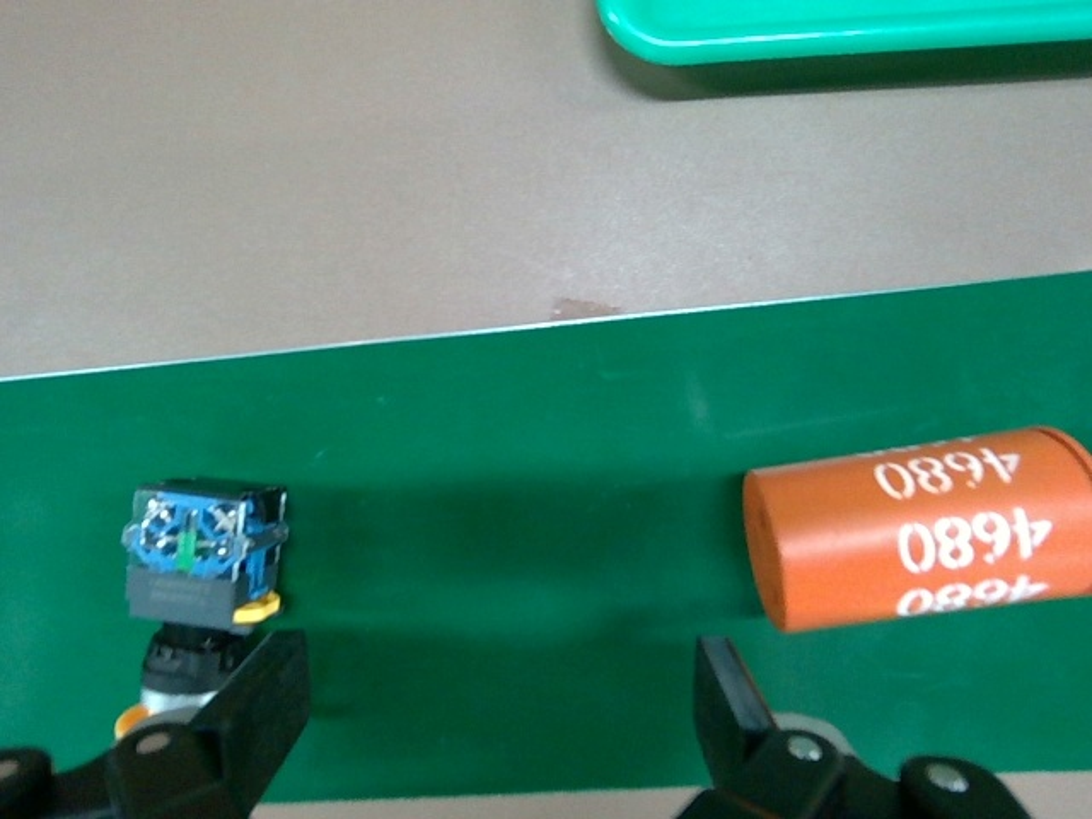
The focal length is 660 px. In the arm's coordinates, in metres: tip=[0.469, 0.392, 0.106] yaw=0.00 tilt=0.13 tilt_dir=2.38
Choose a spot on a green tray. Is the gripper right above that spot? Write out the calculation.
Green tray: pixel (673, 33)
Spot straight below the gripper: (527, 600)
Gap right in the picture ≈ 0.052 m
Gap up in the picture ≈ 0.196 m
Picture right, in the arm's axes = (cos(yaw), sin(yaw)) = (cos(0.00), sin(0.00)) = (1.000, 0.000)
Picture up, in the arm's axes = (-sin(yaw), cos(yaw)) = (0.000, 1.000)
Move = gap right × picture right + gap up × picture up = 0.052 × (1.000, 0.000) + 0.196 × (0.000, 1.000) = (0.052, 0.196) m
Target = tip + move = (0.469, 0.392) + (0.052, 0.196) = (0.521, 0.588) m
Distance to move = √(0.052² + 0.196²) = 0.203 m
Lined up (within 0.02 m)? 0.203 ≥ 0.02, so no
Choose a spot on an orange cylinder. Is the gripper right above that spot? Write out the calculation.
Orange cylinder: pixel (976, 521)
Spot straight below the gripper: (527, 600)
Gap right in the picture ≈ 0.114 m
Gap up in the picture ≈ 0.032 m
Picture right, in the arm's axes = (cos(yaw), sin(yaw)) = (cos(0.00), sin(0.00)) = (1.000, 0.000)
Picture up, in the arm's axes = (-sin(yaw), cos(yaw)) = (0.000, 1.000)
Move = gap right × picture right + gap up × picture up = 0.114 × (1.000, 0.000) + 0.032 × (0.000, 1.000) = (0.114, 0.032) m
Target = tip + move = (0.469, 0.392) + (0.114, 0.032) = (0.583, 0.424) m
Distance to move = √(0.114² + 0.032²) = 0.118 m
Lined up (within 0.02 m)? 0.118 ≥ 0.02, so no
